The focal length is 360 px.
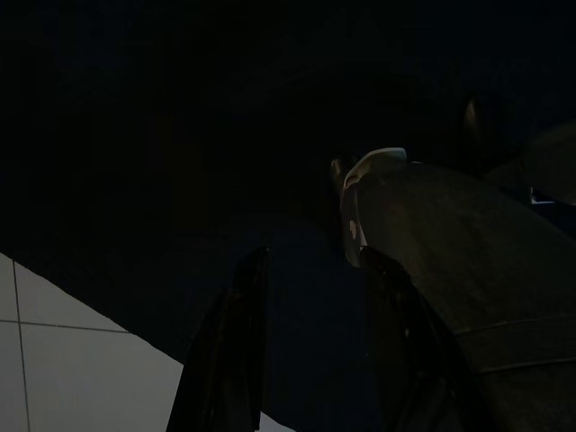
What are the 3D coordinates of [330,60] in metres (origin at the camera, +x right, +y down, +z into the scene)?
(0.062, -0.223, 0.513)

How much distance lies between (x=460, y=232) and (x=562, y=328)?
0.040m

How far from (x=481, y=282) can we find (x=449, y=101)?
0.501 m

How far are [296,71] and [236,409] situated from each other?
504mm

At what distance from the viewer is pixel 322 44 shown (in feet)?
1.663

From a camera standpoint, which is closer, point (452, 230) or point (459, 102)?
point (452, 230)

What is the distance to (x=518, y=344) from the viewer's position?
0.303 ft

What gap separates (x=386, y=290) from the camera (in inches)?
3.37

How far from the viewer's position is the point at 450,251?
0.384 feet

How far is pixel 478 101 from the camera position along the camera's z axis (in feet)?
1.723

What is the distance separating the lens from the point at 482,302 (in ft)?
0.331

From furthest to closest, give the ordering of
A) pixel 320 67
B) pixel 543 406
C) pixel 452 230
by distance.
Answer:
pixel 320 67 → pixel 452 230 → pixel 543 406

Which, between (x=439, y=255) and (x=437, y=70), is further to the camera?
(x=437, y=70)

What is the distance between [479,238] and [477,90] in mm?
496

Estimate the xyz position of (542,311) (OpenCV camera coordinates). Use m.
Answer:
(0.070, 0.026, 0.098)

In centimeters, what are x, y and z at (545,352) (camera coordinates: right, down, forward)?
(6.6, 3.5, 9.1)

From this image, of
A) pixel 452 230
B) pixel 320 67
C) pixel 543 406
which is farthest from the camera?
pixel 320 67

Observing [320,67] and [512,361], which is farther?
[320,67]

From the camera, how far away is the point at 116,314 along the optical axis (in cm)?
58.7

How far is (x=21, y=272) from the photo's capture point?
1.920 feet

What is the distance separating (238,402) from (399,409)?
34mm

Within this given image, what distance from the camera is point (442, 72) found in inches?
20.52
